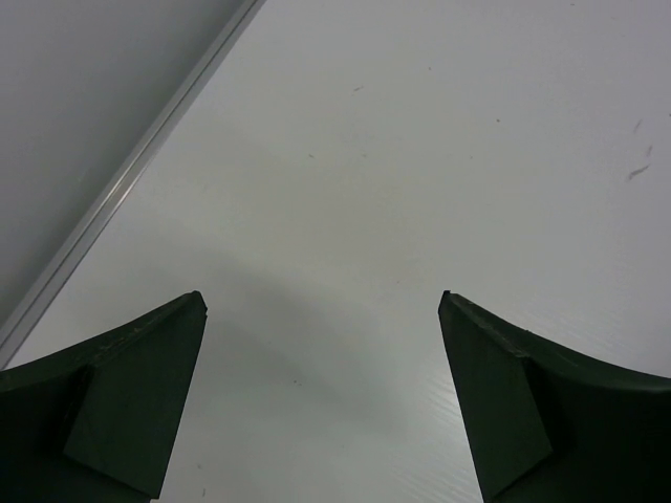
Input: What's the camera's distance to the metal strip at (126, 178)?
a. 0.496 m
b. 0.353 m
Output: b.
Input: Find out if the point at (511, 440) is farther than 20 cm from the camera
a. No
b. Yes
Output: a.
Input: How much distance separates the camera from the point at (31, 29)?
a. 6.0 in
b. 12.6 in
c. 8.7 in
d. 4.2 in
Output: b.
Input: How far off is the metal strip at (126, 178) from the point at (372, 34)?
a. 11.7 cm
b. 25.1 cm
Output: b.
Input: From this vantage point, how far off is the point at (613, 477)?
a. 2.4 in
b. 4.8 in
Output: a.
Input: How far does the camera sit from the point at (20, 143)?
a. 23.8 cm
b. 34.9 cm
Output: b.
